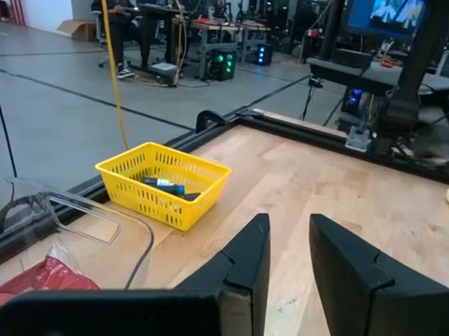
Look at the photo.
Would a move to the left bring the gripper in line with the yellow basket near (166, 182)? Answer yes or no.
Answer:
Yes.
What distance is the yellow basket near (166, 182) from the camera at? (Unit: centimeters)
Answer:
45.9
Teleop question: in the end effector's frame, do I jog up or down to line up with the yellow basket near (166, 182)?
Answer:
down
